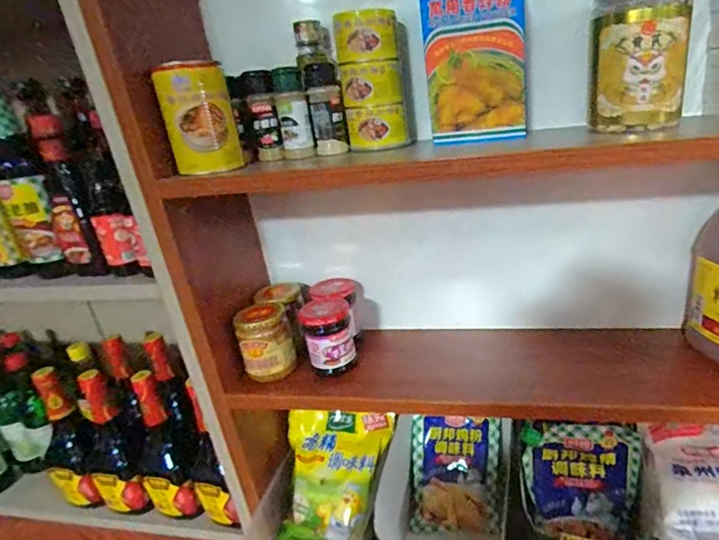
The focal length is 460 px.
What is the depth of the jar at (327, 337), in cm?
61.9
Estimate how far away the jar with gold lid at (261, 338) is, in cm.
61.6
